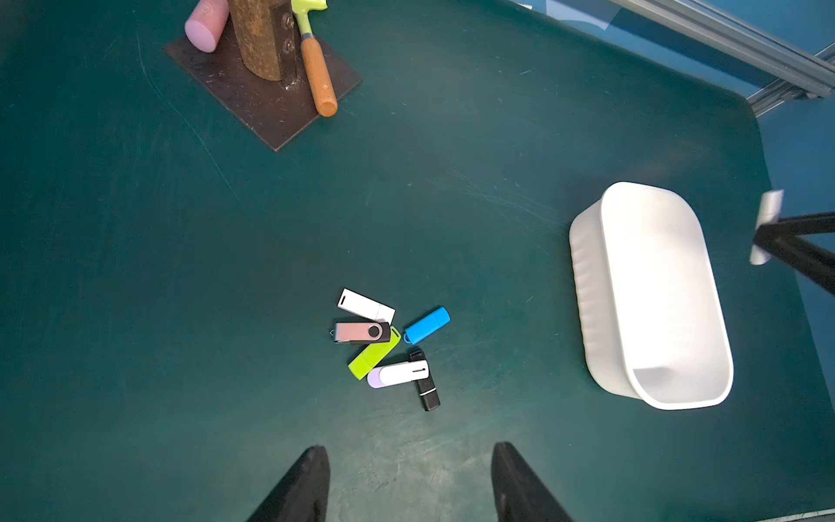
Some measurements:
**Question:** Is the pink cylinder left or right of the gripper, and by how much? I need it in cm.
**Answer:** left by 19.5

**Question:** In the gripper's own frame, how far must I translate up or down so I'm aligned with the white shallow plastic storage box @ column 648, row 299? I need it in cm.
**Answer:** down by 12.4

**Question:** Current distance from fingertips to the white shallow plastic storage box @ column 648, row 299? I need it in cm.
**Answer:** 44.3

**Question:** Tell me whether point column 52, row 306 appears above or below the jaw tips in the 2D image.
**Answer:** above

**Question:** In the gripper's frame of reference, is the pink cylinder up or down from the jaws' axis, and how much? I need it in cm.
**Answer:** up by 16.2

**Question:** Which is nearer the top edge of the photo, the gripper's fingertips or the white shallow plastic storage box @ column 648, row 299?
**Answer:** the white shallow plastic storage box @ column 648, row 299

